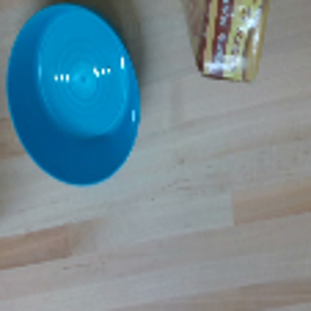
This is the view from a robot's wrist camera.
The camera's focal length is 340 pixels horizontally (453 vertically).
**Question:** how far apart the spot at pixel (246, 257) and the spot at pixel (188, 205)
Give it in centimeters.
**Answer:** 9.6

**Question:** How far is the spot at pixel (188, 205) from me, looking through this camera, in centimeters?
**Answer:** 43.0

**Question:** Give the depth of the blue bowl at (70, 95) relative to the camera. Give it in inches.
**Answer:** 16.2

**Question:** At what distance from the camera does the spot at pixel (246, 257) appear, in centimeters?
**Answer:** 44.9

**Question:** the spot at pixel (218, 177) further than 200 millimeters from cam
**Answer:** yes

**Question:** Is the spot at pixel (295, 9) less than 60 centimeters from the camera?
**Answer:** yes

